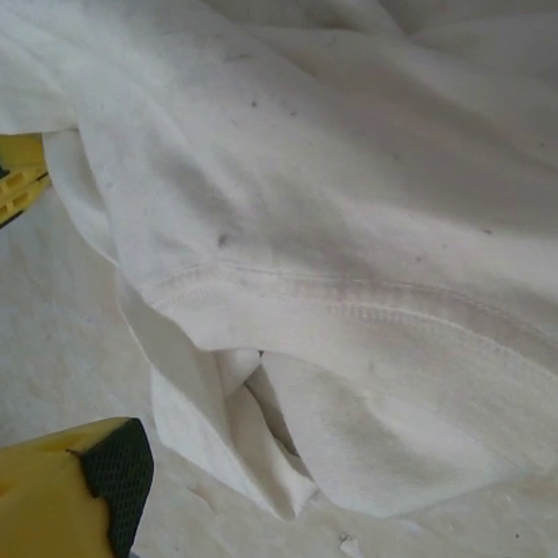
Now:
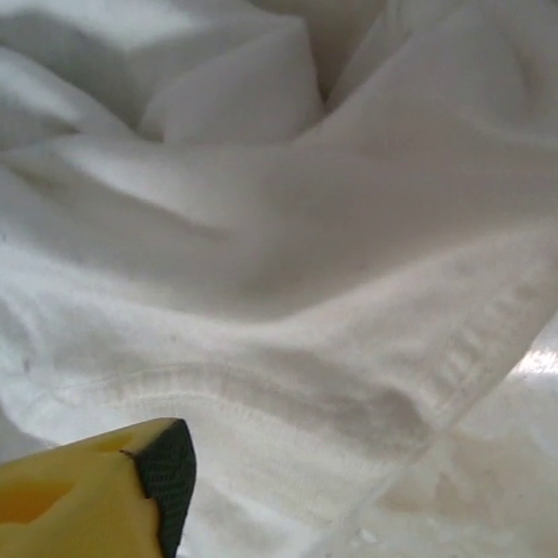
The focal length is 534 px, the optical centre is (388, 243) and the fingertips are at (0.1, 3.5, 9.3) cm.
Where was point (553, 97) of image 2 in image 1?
out of view
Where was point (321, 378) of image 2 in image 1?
out of view
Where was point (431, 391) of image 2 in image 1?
out of view
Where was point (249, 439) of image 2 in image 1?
[480, 373]
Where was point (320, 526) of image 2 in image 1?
[530, 470]
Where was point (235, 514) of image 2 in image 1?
[389, 441]
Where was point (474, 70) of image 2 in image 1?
out of view
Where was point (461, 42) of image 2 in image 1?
out of view
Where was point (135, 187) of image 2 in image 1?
[461, 97]
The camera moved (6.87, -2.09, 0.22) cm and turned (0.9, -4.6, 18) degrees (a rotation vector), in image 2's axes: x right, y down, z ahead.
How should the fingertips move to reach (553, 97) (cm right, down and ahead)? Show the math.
Same point in image 1: out of view, so can't triangulate
Depth by eye ~ 9.4 cm
Right of the camera = (x - centre x) * depth / focal length = (553 - 388) * 9.4 / 534 = 2.9 cm
Down from the camera = (y - centre y) * depth / focal length = (97 - 243) * 9.4 / 534 = -2.6 cm
Offset = (right, down, depth) - fingertips = (2.9, -2.6, 9.4) - (0.1, 3.5, 9.3) = (2.8, -6.1, 0.1) cm
Between the fingers? no
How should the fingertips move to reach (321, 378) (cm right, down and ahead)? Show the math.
Same point in image 1: out of view, so can't triangulate
Depth by eye ~ 10.5 cm
Right of the camera = (x - centre x) * depth / focal length = (321 - 388) * 10.5 / 534 = -1.3 cm
Down from the camera = (y - centre y) * depth / focal length = (378 - 243) * 10.5 / 534 = 2.7 cm
Offset = (right, down, depth) - fingertips = (-1.3, 2.7, 10.5) - (0.1, 3.5, 9.3) = (-1.4, -0.8, 1.2) cm
Between the fingers? maybe
